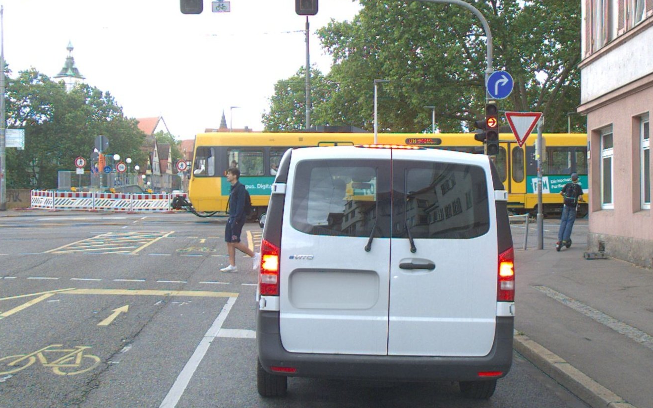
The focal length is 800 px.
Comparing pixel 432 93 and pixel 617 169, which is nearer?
pixel 617 169

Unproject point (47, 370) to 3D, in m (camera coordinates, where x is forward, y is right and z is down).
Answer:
(6.97, -2.41, 1.37)

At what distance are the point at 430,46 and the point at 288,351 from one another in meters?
41.9

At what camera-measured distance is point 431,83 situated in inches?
1645

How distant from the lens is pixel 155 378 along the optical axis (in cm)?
678

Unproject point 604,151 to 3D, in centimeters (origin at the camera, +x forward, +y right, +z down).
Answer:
(1886, 660, -119)

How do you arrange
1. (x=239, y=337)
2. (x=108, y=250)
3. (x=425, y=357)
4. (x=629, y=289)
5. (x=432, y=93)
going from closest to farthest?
(x=425, y=357)
(x=239, y=337)
(x=629, y=289)
(x=108, y=250)
(x=432, y=93)

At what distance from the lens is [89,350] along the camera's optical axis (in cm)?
787

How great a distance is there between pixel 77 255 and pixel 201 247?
132 inches

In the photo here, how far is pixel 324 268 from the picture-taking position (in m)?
5.44

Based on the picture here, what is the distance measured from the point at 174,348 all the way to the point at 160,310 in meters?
2.66

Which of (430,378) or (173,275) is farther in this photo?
(173,275)

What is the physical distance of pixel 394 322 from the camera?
214 inches

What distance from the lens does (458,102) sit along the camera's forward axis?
1983 inches

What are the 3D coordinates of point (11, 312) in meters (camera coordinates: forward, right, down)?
(9.97, -3.89, 1.28)

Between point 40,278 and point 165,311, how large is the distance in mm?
4027

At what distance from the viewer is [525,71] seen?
4349 centimetres

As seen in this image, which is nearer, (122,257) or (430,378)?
(430,378)

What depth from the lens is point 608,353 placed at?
7518mm

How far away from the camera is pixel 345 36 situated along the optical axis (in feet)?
147

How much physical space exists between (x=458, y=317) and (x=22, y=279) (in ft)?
31.9

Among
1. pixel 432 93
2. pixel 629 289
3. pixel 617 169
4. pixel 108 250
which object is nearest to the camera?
pixel 629 289

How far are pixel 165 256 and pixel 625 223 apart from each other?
993 cm
